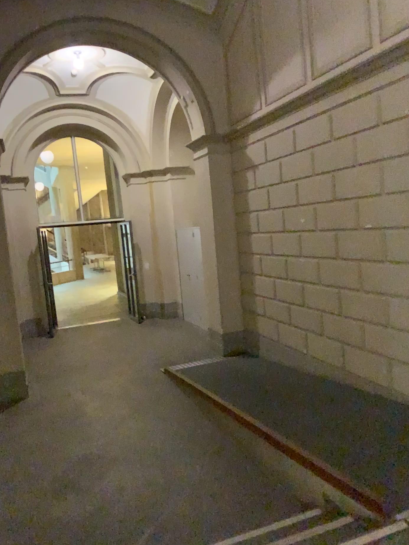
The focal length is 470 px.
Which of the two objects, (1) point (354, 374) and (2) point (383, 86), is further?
(1) point (354, 374)

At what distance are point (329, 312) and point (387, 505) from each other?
2.60m

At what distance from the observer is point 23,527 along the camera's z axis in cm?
318

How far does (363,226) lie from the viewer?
417 cm

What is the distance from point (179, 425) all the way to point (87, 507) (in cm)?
135

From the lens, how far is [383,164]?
12.6 ft

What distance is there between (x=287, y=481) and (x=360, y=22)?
3667mm

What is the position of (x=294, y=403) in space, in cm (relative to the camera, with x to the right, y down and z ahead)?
(81, 119, 426)

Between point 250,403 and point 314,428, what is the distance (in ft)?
3.13

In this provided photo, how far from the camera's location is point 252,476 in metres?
3.57

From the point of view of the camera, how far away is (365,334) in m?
4.32

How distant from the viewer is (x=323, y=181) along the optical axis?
184 inches

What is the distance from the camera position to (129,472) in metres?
3.76

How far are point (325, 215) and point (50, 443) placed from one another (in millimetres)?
3426

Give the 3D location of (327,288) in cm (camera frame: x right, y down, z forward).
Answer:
(127, 16, 487)

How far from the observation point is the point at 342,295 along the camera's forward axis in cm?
461

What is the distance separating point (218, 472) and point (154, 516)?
0.67 m

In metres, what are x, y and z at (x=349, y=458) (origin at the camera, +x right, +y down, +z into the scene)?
(0.92, 1.19, 3.00)

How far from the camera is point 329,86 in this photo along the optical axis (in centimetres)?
438
